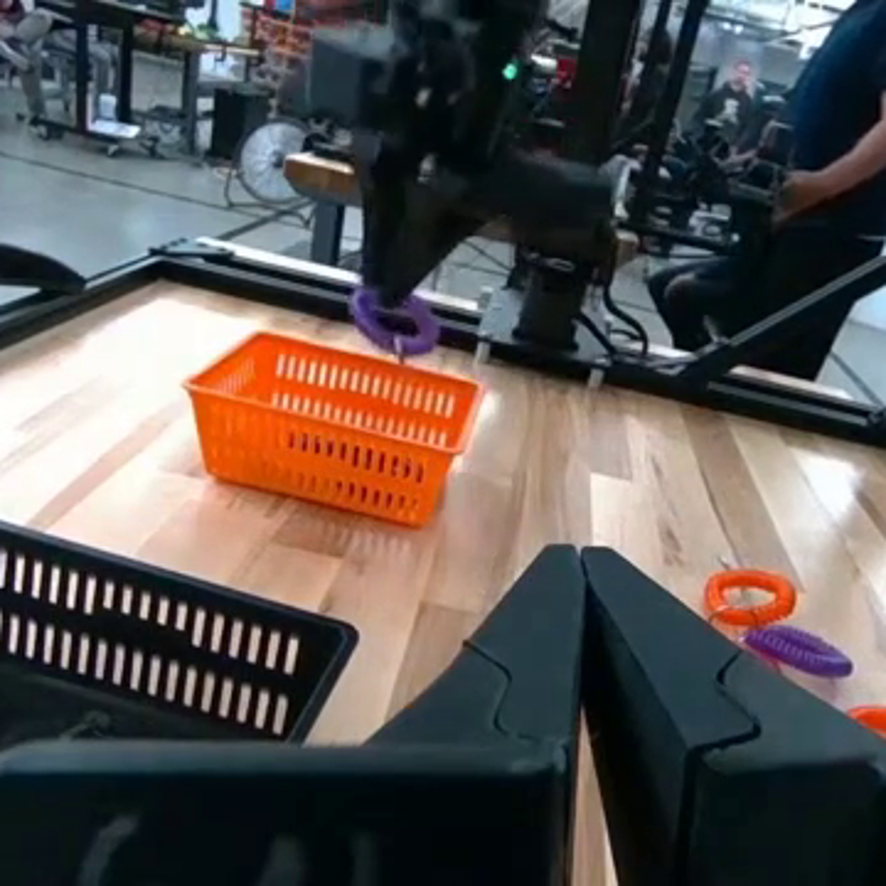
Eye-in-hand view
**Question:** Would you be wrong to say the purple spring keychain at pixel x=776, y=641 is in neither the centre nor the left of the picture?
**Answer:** no

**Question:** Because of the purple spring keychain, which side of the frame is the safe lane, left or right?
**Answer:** left

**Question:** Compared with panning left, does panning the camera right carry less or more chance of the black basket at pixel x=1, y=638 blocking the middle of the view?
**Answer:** less

